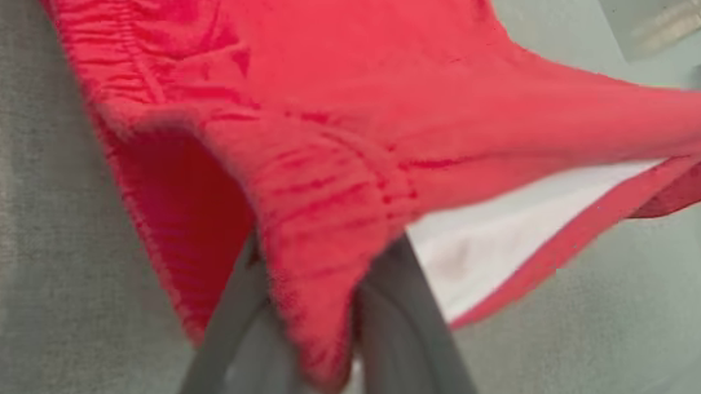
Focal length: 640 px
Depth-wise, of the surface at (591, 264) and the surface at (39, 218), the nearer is the surface at (39, 218).
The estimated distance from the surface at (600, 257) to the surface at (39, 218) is 13 in.
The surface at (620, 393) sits 15 in from the camera.
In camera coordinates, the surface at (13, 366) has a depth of 5 in.
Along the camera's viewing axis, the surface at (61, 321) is 6 in out.
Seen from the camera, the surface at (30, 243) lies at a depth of 6 in.
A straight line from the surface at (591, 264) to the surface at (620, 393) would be 3 in long.
